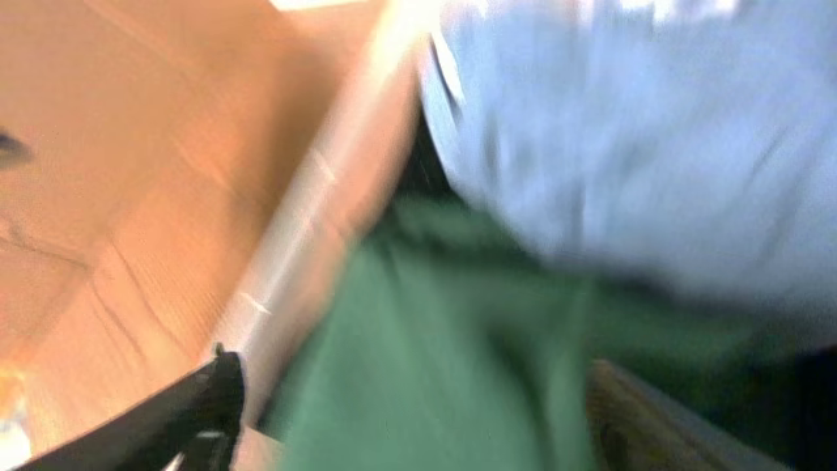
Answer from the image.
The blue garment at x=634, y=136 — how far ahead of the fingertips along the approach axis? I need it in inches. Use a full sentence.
The remaining forward travel before the fingers are even with the blue garment at x=634, y=136 is 3.5 inches.
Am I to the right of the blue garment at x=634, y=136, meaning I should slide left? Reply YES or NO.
NO
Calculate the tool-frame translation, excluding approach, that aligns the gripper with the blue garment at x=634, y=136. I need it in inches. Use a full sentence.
The alignment correction needed for the blue garment at x=634, y=136 in the tool frame is 3.2 inches to the right and 1.5 inches up.
